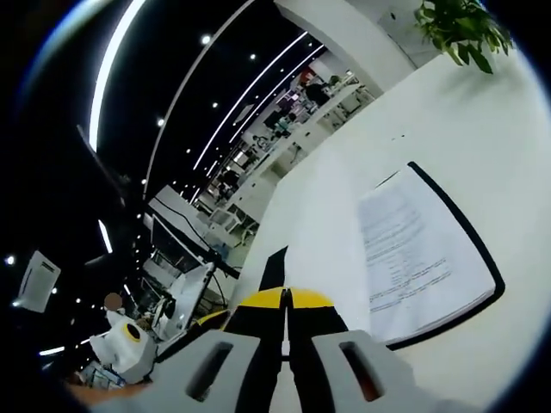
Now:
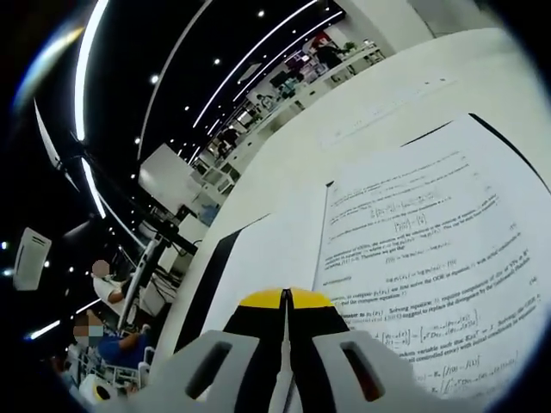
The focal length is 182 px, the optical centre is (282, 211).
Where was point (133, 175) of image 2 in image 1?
[138, 215]
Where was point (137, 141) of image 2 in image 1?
[143, 182]
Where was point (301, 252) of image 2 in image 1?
[339, 239]
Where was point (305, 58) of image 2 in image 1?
[295, 97]
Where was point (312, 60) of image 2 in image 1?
[301, 97]
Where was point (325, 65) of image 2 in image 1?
[315, 103]
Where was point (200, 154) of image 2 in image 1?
[199, 196]
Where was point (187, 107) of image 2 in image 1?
[188, 150]
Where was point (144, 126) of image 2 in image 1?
[149, 167]
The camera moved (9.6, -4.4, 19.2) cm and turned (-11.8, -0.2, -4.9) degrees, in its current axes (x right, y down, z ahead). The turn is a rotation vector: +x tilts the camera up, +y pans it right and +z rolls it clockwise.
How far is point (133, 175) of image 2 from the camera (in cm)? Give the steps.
Same point in image 1: (138, 215)
Lens distortion: too large to triangulate
Estimated depth ≈ 360.6 cm
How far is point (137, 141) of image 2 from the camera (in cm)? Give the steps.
Same point in image 1: (143, 182)
Lens distortion: too large to triangulate
Estimated depth ≈ 278.4 cm
